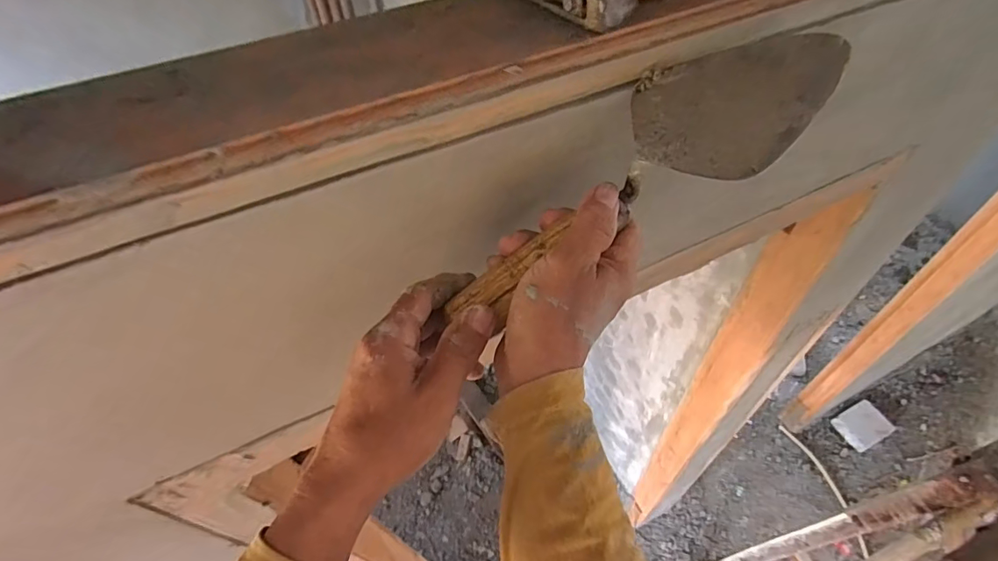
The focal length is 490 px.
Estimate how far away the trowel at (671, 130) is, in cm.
28.7
